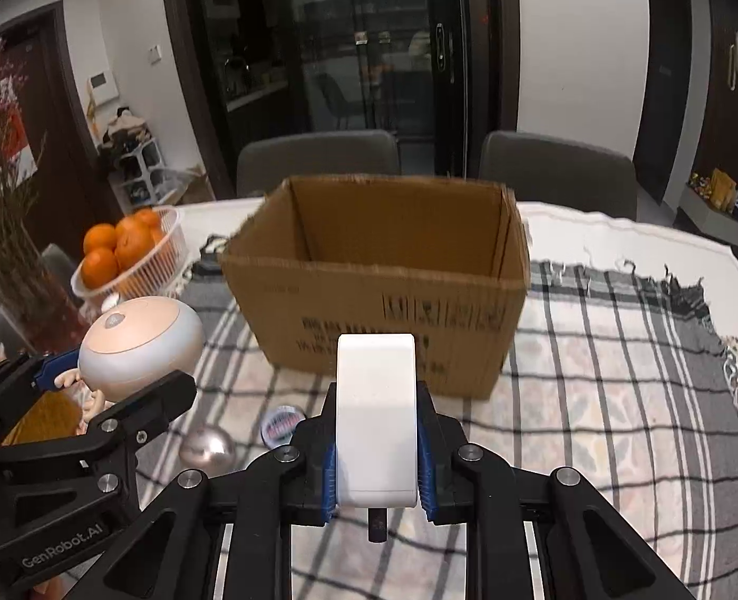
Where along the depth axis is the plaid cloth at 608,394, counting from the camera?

Roughly 0.266 meters from the viewpoint.

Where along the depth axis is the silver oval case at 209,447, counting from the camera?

Roughly 0.253 meters from the viewpoint.

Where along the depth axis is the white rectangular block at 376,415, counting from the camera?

Roughly 0.091 meters from the viewpoint.

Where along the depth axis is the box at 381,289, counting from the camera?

Roughly 0.211 meters from the viewpoint.

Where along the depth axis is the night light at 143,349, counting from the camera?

Roughly 0.111 meters from the viewpoint.

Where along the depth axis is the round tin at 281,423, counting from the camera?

Roughly 0.277 meters from the viewpoint.

